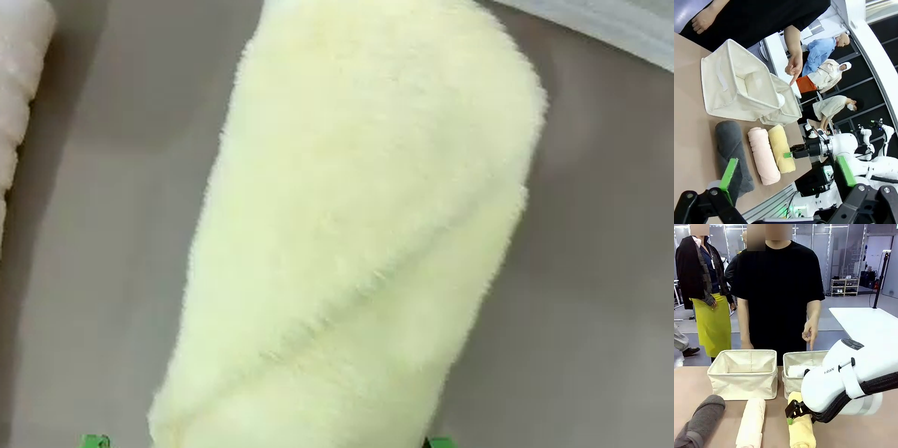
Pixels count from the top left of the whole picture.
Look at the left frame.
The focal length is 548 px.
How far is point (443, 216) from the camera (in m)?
0.097
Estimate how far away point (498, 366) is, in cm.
17.0
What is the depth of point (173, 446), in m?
0.118
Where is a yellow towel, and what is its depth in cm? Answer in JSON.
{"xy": [334, 294], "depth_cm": 10.0}
